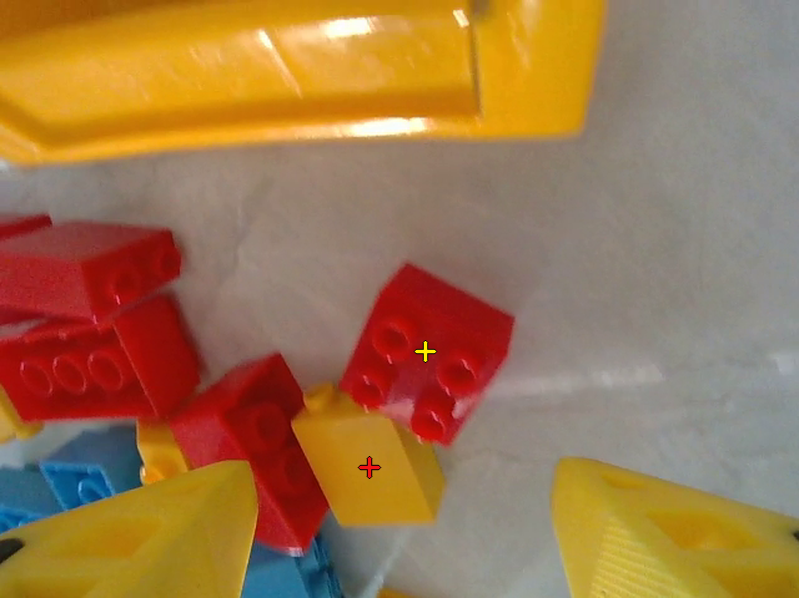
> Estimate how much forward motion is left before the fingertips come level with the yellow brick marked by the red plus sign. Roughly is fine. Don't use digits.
three centimetres
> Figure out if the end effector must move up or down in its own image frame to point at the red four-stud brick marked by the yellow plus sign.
up
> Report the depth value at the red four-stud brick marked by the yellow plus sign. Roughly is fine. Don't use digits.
eleven centimetres
